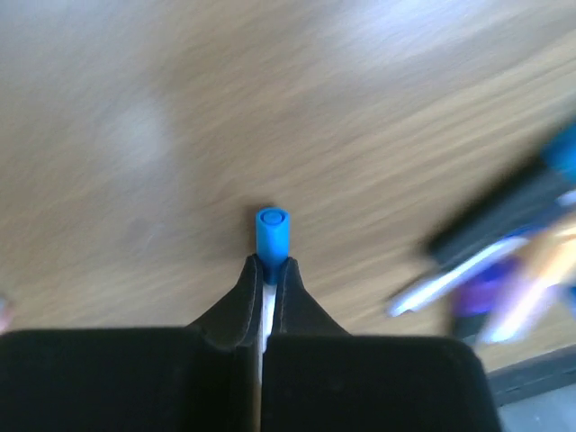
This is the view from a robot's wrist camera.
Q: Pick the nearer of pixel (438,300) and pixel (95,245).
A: pixel (95,245)
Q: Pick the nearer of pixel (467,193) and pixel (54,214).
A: pixel (54,214)
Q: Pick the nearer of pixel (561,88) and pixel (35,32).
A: pixel (35,32)
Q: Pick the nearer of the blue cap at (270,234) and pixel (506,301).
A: blue cap at (270,234)
